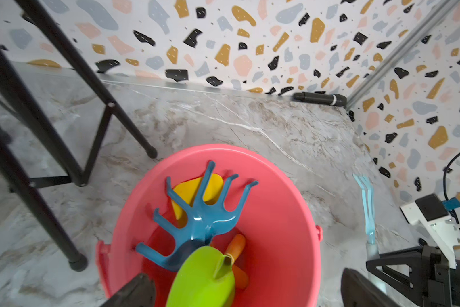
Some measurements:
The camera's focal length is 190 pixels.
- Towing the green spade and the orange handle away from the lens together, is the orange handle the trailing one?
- no
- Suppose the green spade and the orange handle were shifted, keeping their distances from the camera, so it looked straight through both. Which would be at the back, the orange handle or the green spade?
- the orange handle
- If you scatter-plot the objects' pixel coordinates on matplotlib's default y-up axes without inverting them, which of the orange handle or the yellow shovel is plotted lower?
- the yellow shovel
